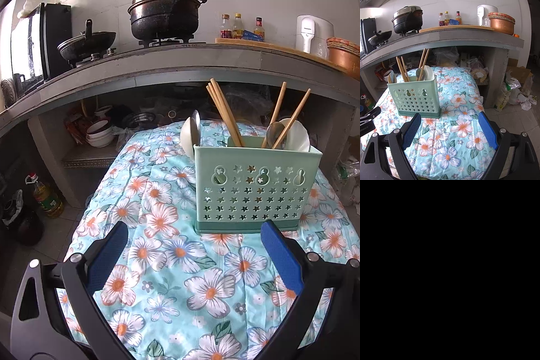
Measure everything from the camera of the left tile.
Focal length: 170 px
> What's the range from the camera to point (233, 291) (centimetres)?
about 19.1 centimetres
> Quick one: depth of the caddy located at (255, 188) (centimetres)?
about 21.4 centimetres
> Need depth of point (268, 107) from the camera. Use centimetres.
about 53.8 centimetres
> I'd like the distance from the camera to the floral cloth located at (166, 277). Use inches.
about 8.5 inches
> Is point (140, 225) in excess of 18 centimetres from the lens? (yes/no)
yes
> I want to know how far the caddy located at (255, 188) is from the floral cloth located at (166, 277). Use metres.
about 0.177 metres
